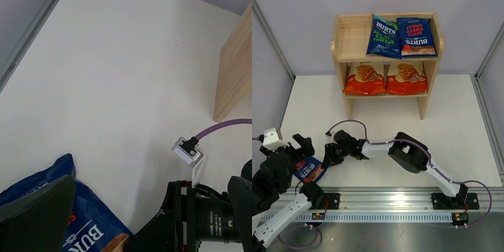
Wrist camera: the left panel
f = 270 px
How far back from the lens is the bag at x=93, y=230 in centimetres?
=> 36.3
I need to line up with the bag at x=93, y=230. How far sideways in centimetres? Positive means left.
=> +8.5
